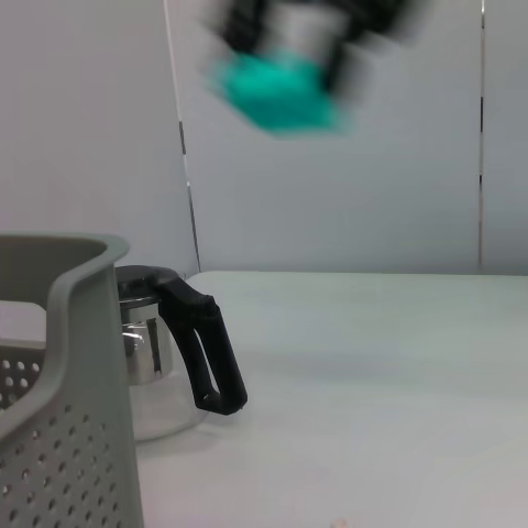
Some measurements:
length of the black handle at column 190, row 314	10.6 cm
